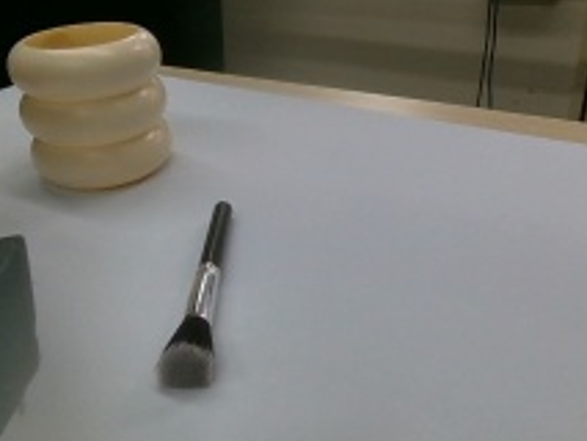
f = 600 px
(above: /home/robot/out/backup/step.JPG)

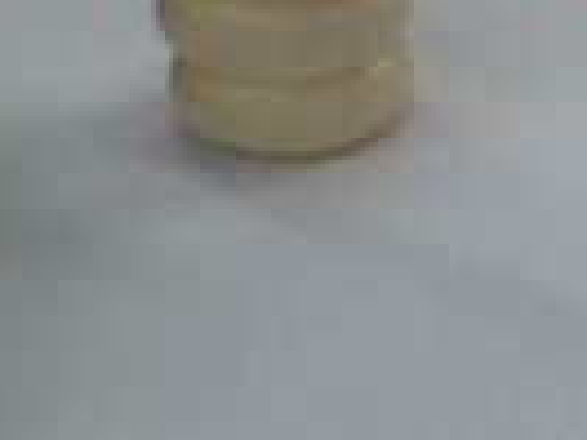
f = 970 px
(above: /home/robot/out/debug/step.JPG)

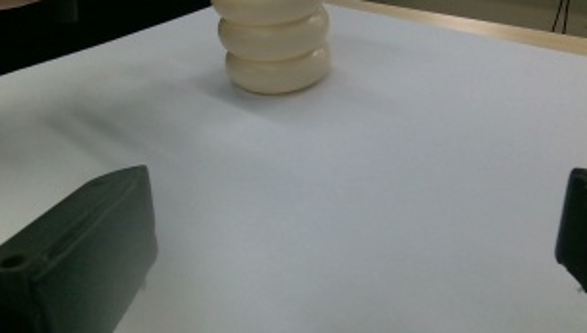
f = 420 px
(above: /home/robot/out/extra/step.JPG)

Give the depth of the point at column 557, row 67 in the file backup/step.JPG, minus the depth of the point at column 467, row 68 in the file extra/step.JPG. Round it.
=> 1.07 m.
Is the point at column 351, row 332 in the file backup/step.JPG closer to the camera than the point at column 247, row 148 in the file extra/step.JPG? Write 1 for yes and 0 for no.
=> 1
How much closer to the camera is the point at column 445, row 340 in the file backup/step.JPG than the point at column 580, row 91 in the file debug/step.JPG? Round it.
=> 0.15 m.
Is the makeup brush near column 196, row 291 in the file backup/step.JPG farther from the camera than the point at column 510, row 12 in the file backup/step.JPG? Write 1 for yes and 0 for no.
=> 0
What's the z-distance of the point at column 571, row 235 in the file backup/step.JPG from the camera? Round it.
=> 0.34 m.
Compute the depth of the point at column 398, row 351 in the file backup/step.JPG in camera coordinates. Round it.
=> 0.26 m.
